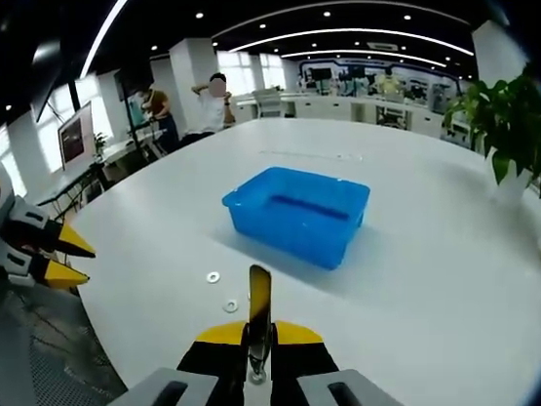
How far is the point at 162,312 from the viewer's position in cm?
18.3

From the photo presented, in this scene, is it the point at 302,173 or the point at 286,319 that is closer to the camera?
the point at 286,319

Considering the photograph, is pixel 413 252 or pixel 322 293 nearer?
pixel 322 293

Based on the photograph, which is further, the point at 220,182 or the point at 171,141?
the point at 171,141

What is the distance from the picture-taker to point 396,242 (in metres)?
0.237

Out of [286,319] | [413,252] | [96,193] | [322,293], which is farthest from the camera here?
[96,193]

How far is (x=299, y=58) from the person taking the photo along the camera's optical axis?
5.124 metres

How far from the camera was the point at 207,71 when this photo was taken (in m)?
3.031

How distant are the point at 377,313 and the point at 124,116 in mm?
4663

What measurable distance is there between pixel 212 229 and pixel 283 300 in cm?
16.2

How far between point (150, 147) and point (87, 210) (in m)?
1.650

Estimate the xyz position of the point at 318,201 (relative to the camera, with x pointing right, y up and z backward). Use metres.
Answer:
(0.073, 0.003, -0.308)

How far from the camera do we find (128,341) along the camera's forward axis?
147 millimetres

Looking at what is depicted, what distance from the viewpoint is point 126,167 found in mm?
2191

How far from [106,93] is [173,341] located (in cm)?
464.6

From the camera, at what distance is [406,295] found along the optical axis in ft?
0.557

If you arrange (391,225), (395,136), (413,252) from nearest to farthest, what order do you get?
1. (413,252)
2. (391,225)
3. (395,136)

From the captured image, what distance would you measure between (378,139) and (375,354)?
695 millimetres

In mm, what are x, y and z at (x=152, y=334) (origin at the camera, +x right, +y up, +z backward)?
(-124, -137, -159)

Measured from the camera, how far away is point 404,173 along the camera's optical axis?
404 millimetres

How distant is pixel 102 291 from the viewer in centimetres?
20.6

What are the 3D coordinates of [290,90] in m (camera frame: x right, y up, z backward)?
(0.641, 3.338, -5.431)

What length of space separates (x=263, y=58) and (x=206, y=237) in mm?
6225
